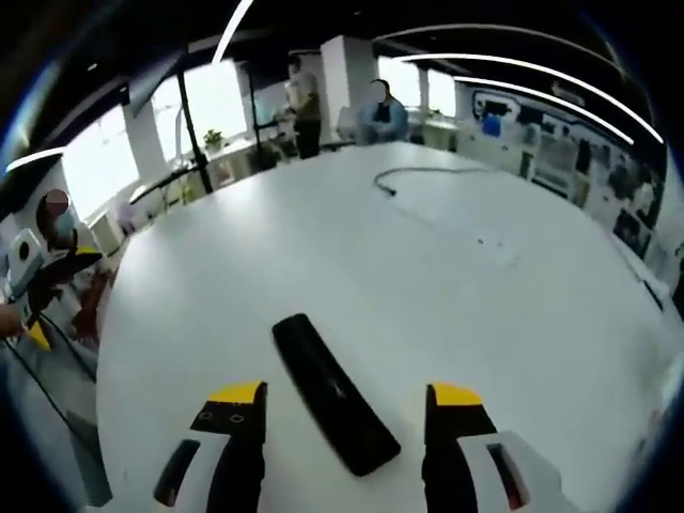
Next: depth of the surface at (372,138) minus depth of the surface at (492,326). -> 74.1 inches
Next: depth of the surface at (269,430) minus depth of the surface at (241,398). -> 2.1 inches
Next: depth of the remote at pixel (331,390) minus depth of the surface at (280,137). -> -64.0 inches
